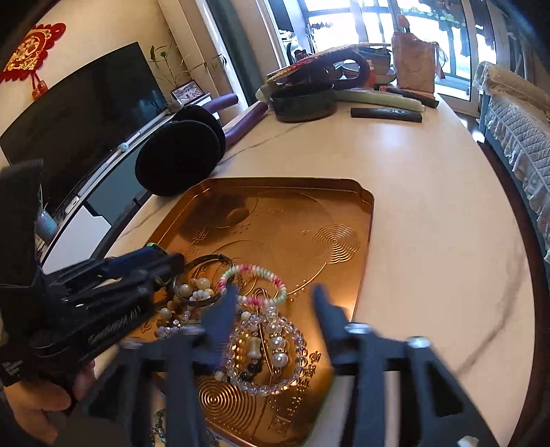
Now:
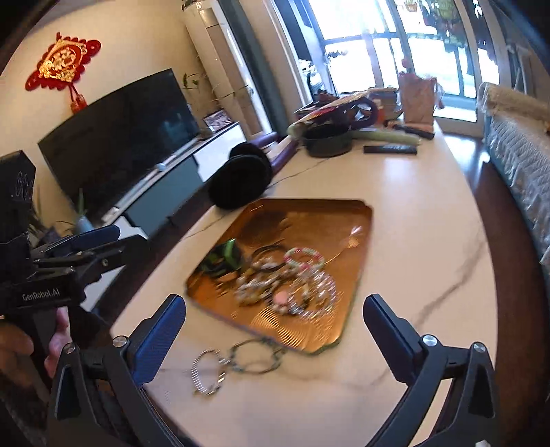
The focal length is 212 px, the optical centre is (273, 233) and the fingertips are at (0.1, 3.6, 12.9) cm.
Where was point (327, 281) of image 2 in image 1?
[291, 334]
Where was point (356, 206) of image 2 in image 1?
[345, 190]
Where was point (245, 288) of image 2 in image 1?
[167, 331]
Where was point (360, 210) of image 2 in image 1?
[352, 196]
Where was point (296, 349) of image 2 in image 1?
[240, 439]
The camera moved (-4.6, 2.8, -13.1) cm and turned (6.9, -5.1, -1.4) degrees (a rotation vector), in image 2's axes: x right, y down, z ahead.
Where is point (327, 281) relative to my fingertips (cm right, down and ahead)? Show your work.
In image 1: (291, 334)
Lens distortion: small
Corrected for the turn = (291, 334) rotated by (-6.9, 5.1, 1.4) degrees = (309, 370)
Parallax in y = 370 − 281 = 89 px
Pixels from centre = 370 − 233 = 137 px
Depth = (focal length × move down − pixels from centre × move ahead) ÷ parallax = (212 × 2.8 − 137 × (-13.1)) ÷ 89 = (593.6 − (-1794.7)) ÷ 89 = 2388.3 ÷ 89 = 26.8 cm
Right of the camera ≈ 7.1 cm
Down from the camera ≈ 6.2 cm
From the fingertips = (right, down, depth) − fingertips = (7.1, 6.2, 26.8) − (0.1, 3.6, 12.9) = (7.0, 2.6, 13.9) cm
Between the fingers? no
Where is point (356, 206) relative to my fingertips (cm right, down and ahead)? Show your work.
In image 1: (345, 190)
Lens distortion: small
Corrected for the turn = (345, 190) rotated by (-6.9, 5.1, 1.4) degrees = (366, 217)
Parallax in y = 217 − 206 = 11 px
Pixels from centre = 217 − 233 = -16 px
Depth = (focal length × move down − pixels from centre × move ahead) ÷ parallax = (212 × 2.8 − (-16) × (-13.1)) ÷ 11 = (593.6 − 209.6) ÷ 11 = 384 ÷ 11 = 34.9 cm
Right of the camera ≈ 14.4 cm
Down from the camera ≈ -4.8 cm
From the fingertips = (right, down, depth) − fingertips = (14.4, -4.8, 34.9) − (0.1, 3.6, 12.9) = (14.3, -8.4, 22.0) cm
Between the fingers? no
